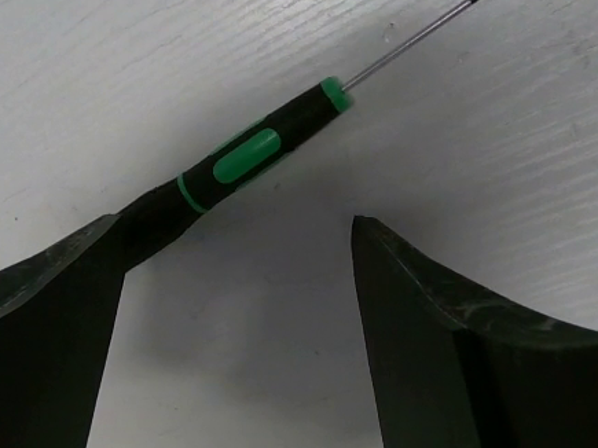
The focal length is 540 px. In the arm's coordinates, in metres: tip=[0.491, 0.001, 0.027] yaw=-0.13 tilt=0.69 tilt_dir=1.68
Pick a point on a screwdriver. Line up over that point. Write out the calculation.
Screwdriver: at (162, 215)
Where the gripper would land: (247, 217)
Gap right in the picture: about -0.017 m
Gap up in the picture: about 0.007 m
Picture right, in the arm's axes = (cos(yaw), sin(yaw)) = (cos(-0.13), sin(-0.13)) = (0.992, -0.130)
Picture up, in the arm's axes = (-sin(yaw), cos(yaw)) = (0.130, 0.992)
Move = gap right * picture right + gap up * picture up = -0.017 * (0.992, -0.130) + 0.007 * (0.130, 0.992) = (-0.016, 0.009) m
Goal = tip + move = (0.491, 0.001) + (-0.016, 0.009) = (0.475, 0.010) m
Length of the move = sqrt((-0.016)^2 + 0.009^2) = 0.018 m
Already lined up (within 0.02 m)? 0.018 < 0.02, so yes
